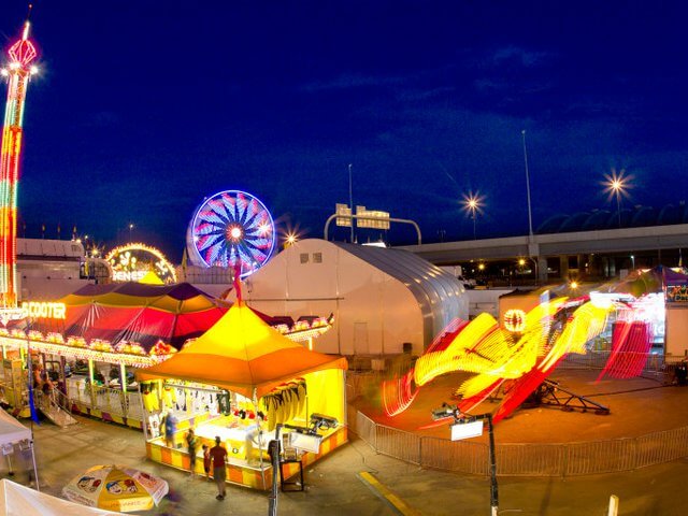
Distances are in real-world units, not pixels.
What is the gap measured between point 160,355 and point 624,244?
178ft

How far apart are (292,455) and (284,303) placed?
782 inches

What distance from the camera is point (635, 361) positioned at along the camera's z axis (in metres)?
26.1

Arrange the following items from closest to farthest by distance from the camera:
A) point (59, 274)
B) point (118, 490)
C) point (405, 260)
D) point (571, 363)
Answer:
point (118, 490)
point (571, 363)
point (405, 260)
point (59, 274)

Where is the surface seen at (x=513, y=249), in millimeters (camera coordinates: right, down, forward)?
(18803, -886, 66763)

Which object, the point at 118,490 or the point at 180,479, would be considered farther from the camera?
the point at 180,479

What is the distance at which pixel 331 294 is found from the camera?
3148 centimetres

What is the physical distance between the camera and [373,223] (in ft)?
165

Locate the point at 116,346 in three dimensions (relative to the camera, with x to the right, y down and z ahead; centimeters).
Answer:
(-673, 263, 1744)

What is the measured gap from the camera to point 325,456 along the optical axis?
1468 centimetres

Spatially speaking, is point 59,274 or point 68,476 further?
point 59,274

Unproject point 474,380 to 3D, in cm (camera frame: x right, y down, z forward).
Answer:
(404, 378, 1858)

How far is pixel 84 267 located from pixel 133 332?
4684cm

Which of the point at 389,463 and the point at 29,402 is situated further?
the point at 29,402

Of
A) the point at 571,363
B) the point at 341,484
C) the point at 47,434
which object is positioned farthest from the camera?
the point at 571,363

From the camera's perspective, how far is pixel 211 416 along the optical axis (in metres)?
16.4

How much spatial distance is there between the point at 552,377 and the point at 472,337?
8.44 m

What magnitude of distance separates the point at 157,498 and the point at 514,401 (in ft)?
34.0

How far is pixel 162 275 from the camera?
56.9 m

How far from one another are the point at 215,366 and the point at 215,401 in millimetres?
3248

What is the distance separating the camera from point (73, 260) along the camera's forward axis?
60.0 m

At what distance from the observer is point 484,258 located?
7139cm

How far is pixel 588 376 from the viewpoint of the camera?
972 inches
